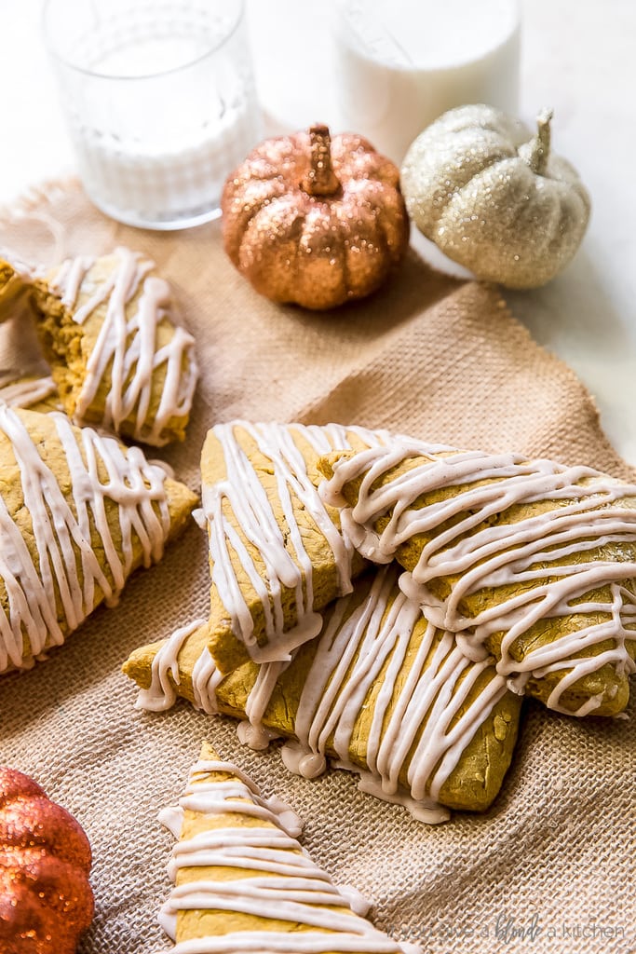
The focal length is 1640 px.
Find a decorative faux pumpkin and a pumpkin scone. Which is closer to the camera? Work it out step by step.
Decorative faux pumpkin: at (494, 196), depth ≈ 59.3 cm
Pumpkin scone: at (361, 701), depth ≈ 52.6 cm
Compare the depths: 52.6 < 59.3
Answer: pumpkin scone
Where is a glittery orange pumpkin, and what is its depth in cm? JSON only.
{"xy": [315, 219], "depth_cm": 61.1}
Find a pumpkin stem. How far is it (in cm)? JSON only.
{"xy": [320, 164], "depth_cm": 61.2}
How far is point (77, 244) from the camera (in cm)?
67.8
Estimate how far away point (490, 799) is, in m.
0.515
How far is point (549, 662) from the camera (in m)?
0.510
